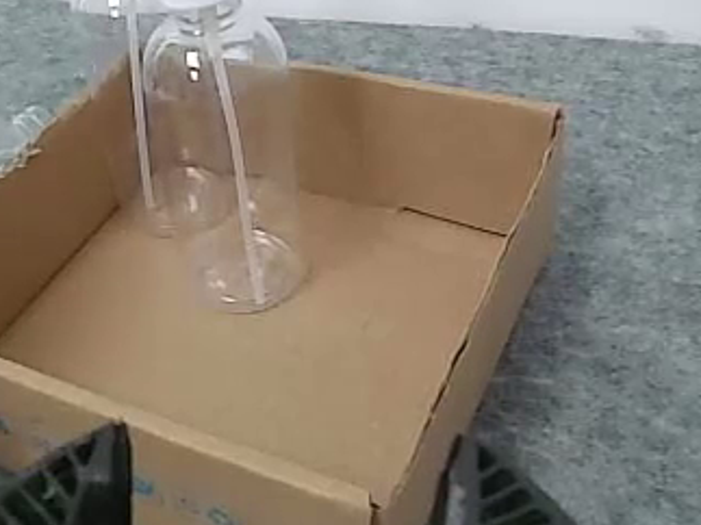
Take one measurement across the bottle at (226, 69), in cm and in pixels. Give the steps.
Real size ≈ 5.5 cm
Edges: (143, 78), (285, 63)
Size in pixels = sqrt((285 - 143)^2 + (78 - 63)^2) = 143 px
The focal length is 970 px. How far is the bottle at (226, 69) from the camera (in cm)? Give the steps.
Depth = focal length * real size / size in pixels = 970 * 5.5 / 143 = 37.3 cm
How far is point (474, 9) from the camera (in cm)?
56.2
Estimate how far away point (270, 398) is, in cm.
37.7
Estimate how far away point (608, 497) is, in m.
0.323
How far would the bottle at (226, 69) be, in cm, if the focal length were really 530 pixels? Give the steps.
Depth = focal length * real size / size in pixels = 530 * 5.5 / 143 = 20.4 cm
